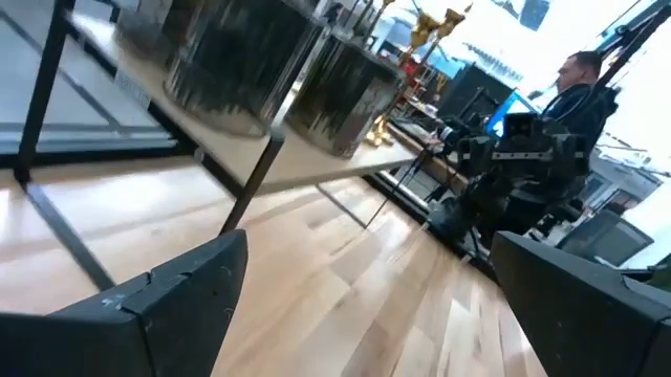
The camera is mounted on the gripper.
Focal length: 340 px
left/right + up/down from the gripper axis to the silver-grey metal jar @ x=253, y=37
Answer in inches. left: 2.5, up: 2.9
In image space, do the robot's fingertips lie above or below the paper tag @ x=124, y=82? below
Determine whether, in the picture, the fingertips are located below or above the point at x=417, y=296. above
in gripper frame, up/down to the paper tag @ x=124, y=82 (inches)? up: 1.9
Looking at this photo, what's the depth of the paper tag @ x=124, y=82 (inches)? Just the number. 8.7
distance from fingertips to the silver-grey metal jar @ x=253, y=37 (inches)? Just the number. 6.4
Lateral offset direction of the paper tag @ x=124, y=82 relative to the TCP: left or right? left
